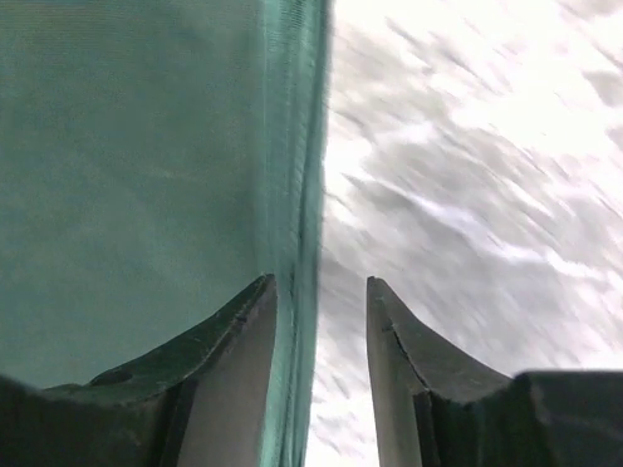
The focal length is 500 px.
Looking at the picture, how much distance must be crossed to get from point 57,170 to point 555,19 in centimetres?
14.9

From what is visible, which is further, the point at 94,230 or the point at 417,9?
the point at 94,230

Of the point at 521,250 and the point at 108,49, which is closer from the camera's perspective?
the point at 108,49

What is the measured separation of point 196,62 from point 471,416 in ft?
0.396

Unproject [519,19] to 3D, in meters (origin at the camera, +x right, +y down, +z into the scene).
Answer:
(0.055, -0.056, 0.126)

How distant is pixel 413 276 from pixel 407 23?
8.0 cm

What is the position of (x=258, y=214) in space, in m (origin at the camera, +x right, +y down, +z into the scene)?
(-0.016, -0.006, 0.155)

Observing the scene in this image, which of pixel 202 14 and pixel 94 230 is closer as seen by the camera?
pixel 202 14

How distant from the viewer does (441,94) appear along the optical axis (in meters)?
0.137

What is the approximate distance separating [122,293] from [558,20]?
0.519ft

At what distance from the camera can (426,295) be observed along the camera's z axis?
16.9 cm

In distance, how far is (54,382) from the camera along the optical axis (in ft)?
0.638

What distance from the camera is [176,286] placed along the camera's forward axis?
6.70 inches

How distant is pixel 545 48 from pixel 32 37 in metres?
0.138

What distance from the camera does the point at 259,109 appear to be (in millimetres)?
139

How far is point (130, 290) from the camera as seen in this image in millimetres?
172

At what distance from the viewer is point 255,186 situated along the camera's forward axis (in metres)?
0.149

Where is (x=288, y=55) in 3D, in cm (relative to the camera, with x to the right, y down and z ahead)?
(-0.6, -4.8, 13.3)

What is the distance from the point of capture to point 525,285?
16.5 cm

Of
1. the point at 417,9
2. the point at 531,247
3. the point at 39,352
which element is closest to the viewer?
the point at 417,9

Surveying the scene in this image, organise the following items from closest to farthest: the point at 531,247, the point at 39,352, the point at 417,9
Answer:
the point at 417,9 < the point at 531,247 < the point at 39,352

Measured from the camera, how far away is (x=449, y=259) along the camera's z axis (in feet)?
0.531
